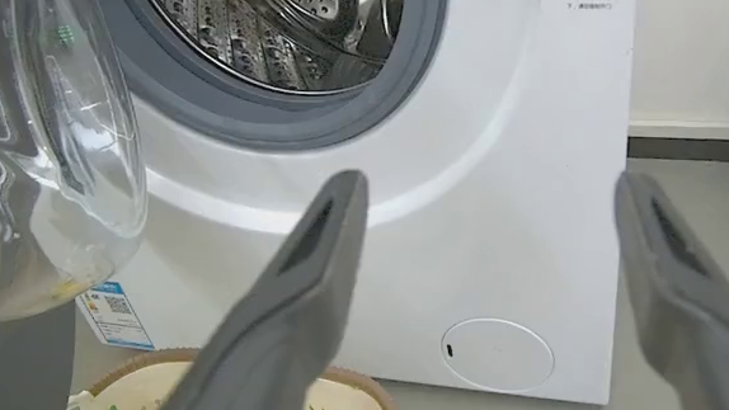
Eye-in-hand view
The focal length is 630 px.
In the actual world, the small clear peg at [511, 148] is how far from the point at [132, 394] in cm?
I can't spot any small clear peg.
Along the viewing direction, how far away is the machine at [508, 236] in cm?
52.3 cm
